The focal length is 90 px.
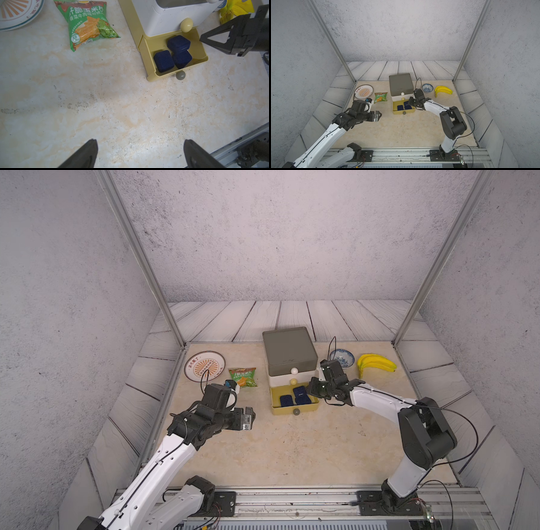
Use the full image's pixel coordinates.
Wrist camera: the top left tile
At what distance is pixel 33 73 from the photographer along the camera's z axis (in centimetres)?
22.5

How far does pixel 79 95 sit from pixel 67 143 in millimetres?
107

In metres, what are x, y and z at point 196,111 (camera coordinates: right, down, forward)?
(0.205, 0.074, 0.327)

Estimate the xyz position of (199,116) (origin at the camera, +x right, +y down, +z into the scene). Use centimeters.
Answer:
(21.5, 9.1, 32.7)

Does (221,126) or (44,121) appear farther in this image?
(221,126)

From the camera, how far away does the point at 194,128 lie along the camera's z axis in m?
0.315

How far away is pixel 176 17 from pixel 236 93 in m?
0.417

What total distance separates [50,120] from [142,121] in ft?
0.747

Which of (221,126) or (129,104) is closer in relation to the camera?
(129,104)

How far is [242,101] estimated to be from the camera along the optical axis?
1.297 ft

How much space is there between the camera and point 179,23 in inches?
9.03

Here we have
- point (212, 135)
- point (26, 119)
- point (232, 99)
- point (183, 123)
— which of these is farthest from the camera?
point (232, 99)

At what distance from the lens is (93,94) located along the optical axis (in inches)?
9.95

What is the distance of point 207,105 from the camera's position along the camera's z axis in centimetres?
34.4

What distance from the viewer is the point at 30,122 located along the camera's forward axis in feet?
0.692

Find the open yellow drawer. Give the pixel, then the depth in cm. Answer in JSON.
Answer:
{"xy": [146, 57], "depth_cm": 26.5}

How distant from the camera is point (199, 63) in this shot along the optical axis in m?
0.297

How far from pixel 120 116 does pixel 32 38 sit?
0.956ft
